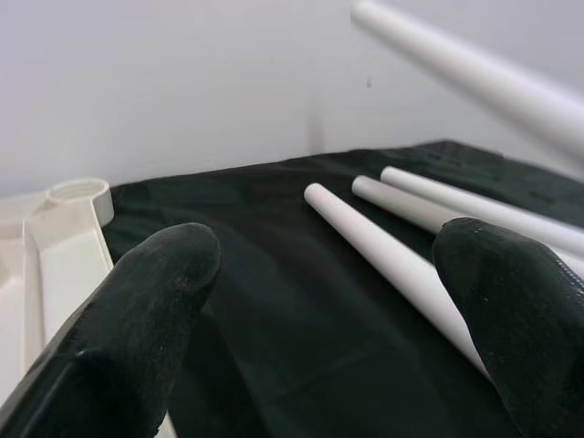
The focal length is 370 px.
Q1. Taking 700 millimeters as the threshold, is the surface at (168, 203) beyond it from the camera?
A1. No

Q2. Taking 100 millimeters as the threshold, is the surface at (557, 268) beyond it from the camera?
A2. No

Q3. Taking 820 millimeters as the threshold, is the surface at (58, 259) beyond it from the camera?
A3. No

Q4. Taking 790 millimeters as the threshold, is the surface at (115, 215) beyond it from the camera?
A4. No

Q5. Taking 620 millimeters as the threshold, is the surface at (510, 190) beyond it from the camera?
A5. No

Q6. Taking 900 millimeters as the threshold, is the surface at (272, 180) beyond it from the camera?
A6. No

